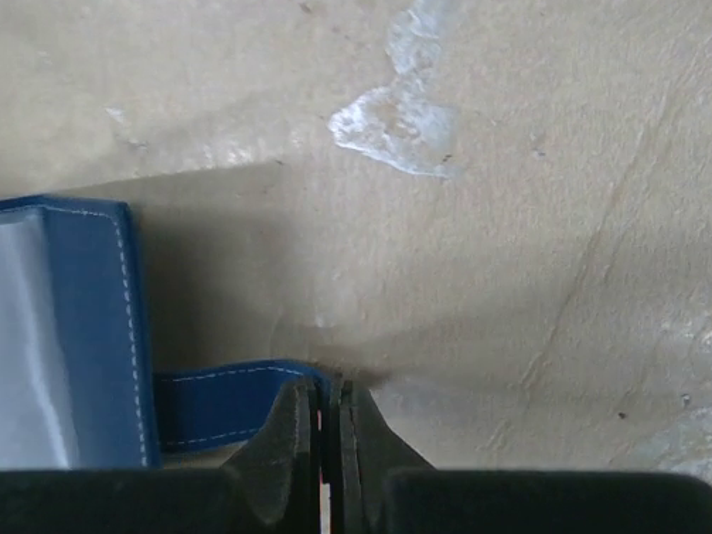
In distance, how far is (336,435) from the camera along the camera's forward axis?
106 mm

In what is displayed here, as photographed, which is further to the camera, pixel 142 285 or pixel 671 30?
pixel 142 285

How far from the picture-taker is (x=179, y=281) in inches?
6.99

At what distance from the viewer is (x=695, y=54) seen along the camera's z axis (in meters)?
0.12

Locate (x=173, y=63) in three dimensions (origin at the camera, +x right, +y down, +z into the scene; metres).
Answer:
(-0.048, -0.054, 0.160)

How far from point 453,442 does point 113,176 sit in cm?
12.1

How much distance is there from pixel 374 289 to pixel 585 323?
0.170ft

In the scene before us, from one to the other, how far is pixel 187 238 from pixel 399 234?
0.06m

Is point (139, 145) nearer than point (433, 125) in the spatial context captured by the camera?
No

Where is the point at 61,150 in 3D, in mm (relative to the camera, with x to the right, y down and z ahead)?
(-87, -34, 178)

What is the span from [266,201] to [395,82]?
0.05 meters

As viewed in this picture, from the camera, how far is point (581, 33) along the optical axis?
13.0 cm

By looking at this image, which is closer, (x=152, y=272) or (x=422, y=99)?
(x=422, y=99)

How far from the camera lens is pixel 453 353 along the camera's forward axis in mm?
158

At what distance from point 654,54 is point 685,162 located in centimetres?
2.3

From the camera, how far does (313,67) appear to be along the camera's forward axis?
0.490 ft

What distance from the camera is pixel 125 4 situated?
6.30 inches

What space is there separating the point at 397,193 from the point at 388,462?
7.7 cm

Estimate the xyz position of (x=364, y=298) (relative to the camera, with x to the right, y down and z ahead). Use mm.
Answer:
(2, 8, 161)

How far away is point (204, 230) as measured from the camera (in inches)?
6.72

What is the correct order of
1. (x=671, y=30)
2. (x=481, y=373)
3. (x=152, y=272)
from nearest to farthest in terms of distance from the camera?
(x=671, y=30) → (x=481, y=373) → (x=152, y=272)

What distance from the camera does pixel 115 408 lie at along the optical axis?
17.2 centimetres

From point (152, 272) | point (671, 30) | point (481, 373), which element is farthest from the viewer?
point (152, 272)
